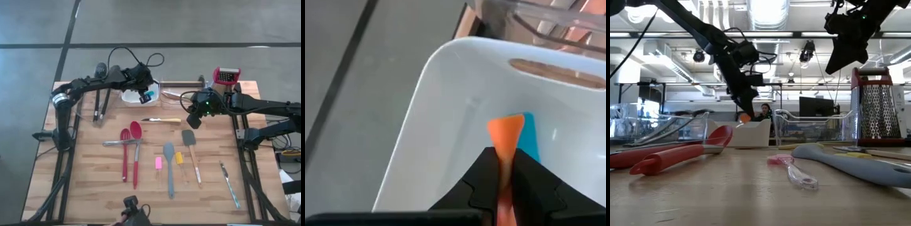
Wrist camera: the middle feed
how far is it the small orange block near (503, 140) to the spot at pixel (423, 42)
1276 mm or so.
how far is it the white rectangular tray near (435, 88) to the small blue block near (532, 135)
84 mm or so.
how far is it the spot at pixel (322, 110) to the spot at pixel (434, 134)
1487 mm or so.
how far is it the spot at pixel (311, 106) to the spot at pixel (331, 194)
518 mm or so.
how far is it the spot at pixel (456, 194) to the spot at pixel (305, 4)
2067 mm or so.
If I'm looking through this camera, how far away is the small blue block near (532, 135)?
The depth is 188 mm.
From where this photo was taken, how far away is the spot at pixel (423, 42)?
Maybe 1308 mm.
